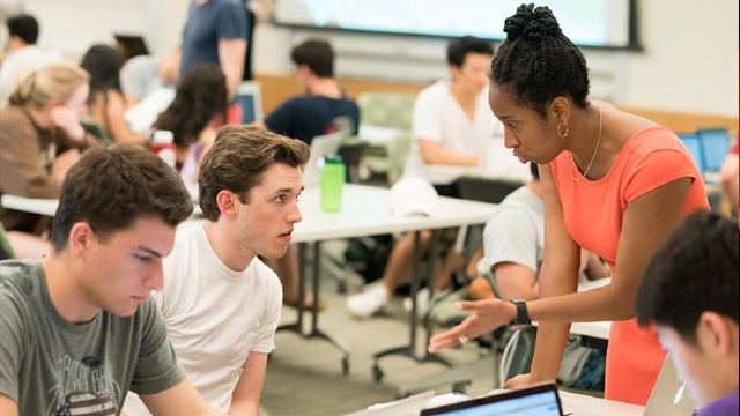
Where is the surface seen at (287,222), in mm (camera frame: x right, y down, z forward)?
(-203, 35, 2771)

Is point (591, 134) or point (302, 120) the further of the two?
point (302, 120)

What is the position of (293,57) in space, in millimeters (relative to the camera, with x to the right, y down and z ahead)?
(-452, -888, 6641)

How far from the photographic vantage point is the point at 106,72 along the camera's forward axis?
7035mm

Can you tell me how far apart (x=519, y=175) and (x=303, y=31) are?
550cm

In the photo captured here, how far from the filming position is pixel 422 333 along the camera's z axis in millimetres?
5980

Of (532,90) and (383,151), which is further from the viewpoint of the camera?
(383,151)

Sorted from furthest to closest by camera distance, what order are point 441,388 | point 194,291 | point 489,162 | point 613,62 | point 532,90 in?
point 613,62 → point 489,162 → point 441,388 → point 194,291 → point 532,90

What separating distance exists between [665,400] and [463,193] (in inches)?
126

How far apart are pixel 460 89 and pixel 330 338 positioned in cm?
172

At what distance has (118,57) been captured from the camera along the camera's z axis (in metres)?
7.09

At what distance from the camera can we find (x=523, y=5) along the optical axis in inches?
91.5

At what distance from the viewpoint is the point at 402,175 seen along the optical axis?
6.86 m

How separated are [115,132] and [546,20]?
4949 millimetres

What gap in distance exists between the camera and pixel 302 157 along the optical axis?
2766mm

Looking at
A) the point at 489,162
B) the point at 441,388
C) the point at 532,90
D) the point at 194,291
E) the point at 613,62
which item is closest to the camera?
the point at 532,90

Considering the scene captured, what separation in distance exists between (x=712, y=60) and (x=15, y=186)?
17.0ft

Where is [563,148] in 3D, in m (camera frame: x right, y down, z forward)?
(0.40, -0.12, 2.33)

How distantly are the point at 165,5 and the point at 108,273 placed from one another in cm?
958

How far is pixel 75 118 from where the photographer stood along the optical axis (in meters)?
4.95

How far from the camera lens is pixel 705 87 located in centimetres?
802

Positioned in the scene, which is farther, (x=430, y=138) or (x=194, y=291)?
(x=430, y=138)

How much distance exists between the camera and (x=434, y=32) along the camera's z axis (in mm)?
9672
